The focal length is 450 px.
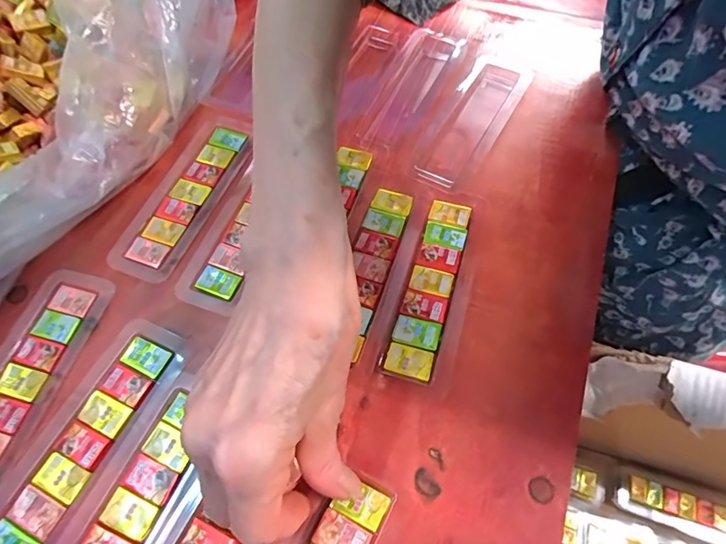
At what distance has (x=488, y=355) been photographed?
25.5 cm

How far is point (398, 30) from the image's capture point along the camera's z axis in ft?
1.290

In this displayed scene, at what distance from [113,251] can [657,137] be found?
0.327 meters

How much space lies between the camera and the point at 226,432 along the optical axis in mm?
159

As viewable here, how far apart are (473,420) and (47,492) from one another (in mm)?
218

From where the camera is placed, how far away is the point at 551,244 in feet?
0.934

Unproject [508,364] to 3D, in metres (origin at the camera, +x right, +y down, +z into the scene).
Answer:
(0.082, 0.052, 0.253)

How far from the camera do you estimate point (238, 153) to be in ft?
1.046

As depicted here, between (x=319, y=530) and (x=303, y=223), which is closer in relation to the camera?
(x=303, y=223)

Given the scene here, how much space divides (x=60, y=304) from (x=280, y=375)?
0.594 ft

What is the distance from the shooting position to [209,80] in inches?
14.28

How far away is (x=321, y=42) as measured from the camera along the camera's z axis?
215 mm

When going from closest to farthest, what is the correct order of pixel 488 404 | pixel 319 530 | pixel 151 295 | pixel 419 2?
pixel 319 530, pixel 488 404, pixel 151 295, pixel 419 2

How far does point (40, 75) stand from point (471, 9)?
1.158 ft

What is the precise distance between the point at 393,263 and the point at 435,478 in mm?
121

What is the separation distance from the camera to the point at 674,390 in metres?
0.302

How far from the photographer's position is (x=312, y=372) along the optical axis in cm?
17.2

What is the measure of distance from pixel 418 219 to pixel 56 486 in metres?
0.244

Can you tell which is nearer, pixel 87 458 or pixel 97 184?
pixel 87 458

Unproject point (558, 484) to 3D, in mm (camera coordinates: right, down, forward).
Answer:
(97, 105, 222)

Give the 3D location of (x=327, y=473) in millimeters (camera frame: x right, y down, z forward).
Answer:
(-16, 90, 201)

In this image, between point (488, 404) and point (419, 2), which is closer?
point (488, 404)

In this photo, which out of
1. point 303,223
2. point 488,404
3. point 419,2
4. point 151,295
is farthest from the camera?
point 419,2
